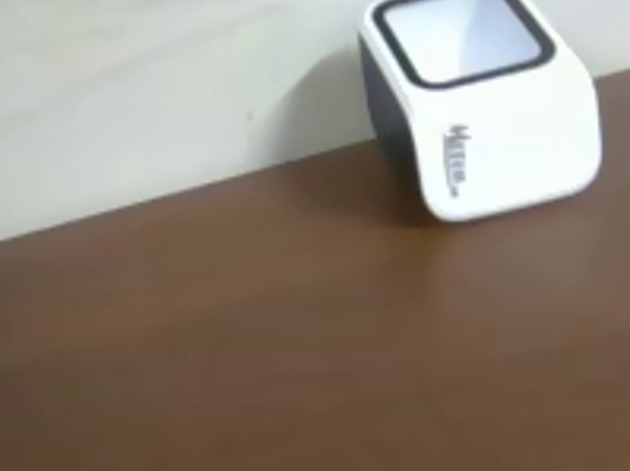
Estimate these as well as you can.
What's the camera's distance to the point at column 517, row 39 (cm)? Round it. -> 57 centimetres
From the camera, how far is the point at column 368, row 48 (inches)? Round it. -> 23 inches
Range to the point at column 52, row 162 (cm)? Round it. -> 62 centimetres
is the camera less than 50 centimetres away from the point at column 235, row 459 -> yes
